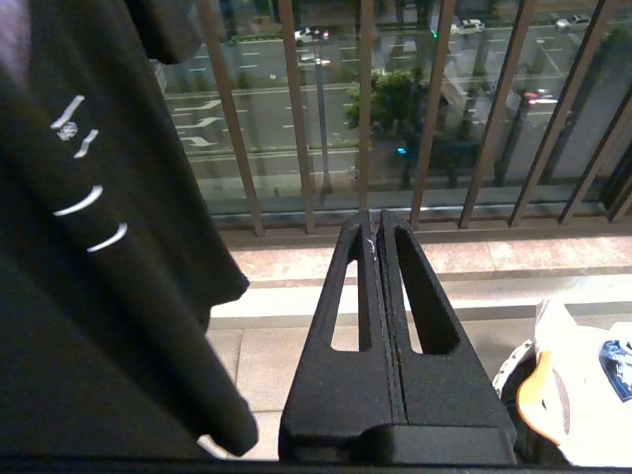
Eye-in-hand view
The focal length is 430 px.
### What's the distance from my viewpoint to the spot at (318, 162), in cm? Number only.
93.4

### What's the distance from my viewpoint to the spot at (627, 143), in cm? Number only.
90.6

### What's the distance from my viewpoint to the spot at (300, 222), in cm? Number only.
107.1

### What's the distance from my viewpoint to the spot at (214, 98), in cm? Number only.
80.6

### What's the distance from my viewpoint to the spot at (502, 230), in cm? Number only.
103.1

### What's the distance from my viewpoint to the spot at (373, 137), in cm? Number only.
88.0

